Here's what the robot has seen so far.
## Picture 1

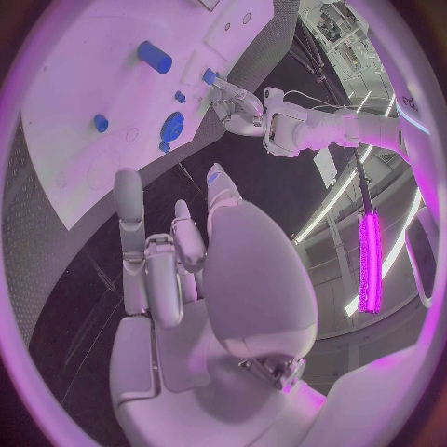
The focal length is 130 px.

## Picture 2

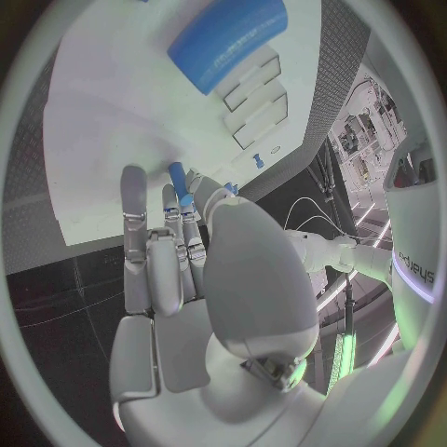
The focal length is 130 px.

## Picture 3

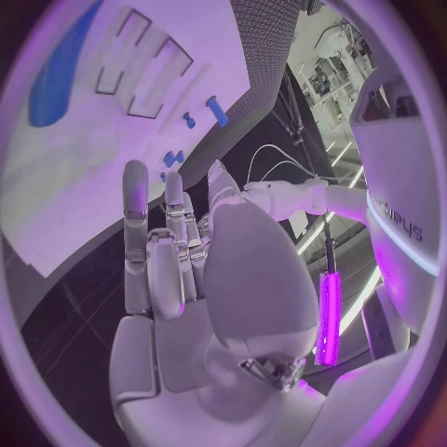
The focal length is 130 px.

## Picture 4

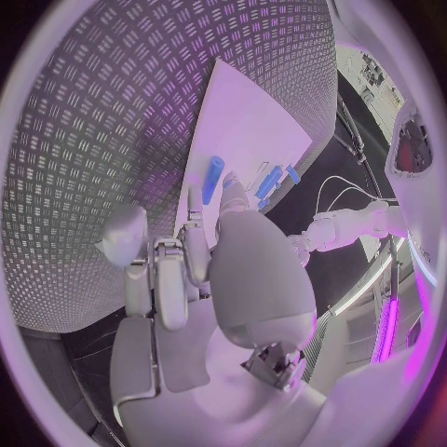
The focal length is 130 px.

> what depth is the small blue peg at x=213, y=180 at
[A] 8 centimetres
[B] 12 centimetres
B
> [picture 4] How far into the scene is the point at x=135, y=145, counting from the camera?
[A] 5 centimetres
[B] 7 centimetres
B
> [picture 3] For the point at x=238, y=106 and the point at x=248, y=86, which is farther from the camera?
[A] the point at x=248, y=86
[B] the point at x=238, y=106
B
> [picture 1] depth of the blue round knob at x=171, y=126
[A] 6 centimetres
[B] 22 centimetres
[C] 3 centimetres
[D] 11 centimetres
B
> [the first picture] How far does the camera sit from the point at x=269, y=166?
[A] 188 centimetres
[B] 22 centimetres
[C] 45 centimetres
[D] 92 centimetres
D
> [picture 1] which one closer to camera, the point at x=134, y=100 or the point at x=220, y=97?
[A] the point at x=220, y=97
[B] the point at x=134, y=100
B
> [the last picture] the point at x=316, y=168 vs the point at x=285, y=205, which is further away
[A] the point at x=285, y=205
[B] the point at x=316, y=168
A
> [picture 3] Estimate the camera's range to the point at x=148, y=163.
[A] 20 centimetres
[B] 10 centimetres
A
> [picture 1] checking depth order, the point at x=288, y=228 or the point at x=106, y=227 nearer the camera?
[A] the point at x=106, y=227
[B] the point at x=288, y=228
A
